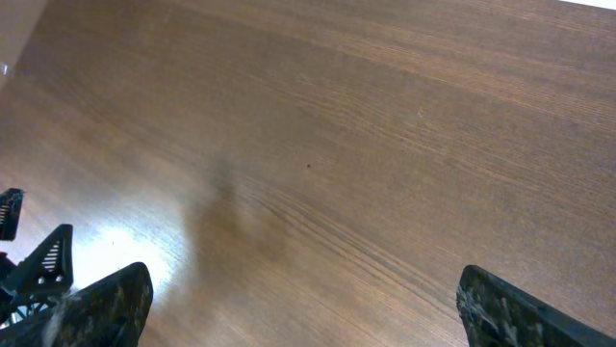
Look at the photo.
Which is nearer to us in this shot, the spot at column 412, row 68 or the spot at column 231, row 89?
spot at column 412, row 68
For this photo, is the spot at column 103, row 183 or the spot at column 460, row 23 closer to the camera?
spot at column 460, row 23
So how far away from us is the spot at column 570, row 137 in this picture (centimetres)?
36.6
